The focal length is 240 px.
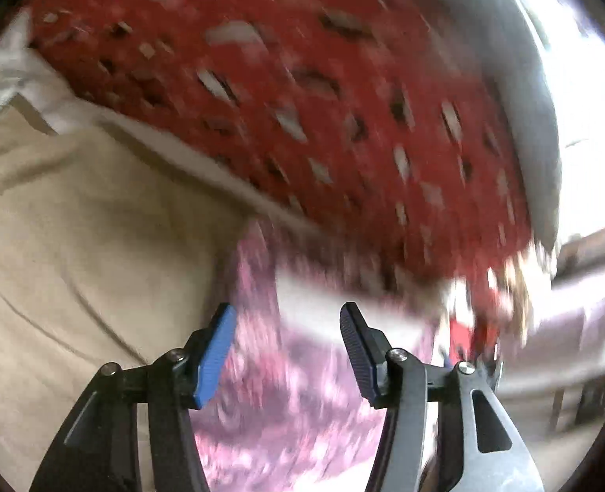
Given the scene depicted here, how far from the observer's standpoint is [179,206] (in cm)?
18.0

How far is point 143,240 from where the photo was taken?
15.5 centimetres

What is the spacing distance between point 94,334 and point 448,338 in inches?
26.55

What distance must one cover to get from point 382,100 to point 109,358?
1.085ft

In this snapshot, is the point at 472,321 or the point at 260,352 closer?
the point at 260,352

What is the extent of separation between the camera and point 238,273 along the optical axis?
0.644 ft

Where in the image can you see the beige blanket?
(83,263)

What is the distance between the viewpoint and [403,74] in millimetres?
171

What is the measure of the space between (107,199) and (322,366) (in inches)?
9.84

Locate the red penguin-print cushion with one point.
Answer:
[339,126]

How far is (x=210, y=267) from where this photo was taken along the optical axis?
188mm

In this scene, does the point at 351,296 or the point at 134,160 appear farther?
the point at 351,296

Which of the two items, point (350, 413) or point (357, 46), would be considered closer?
point (357, 46)

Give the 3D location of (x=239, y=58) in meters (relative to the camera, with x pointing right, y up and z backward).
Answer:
(-0.057, 0.176, -0.169)

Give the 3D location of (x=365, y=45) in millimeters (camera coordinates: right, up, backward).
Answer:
(57, 175, -151)

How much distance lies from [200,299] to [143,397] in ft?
0.409

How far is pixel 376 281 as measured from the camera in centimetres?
33.9

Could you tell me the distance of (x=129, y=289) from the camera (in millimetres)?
140

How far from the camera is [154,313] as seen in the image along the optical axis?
14.9cm
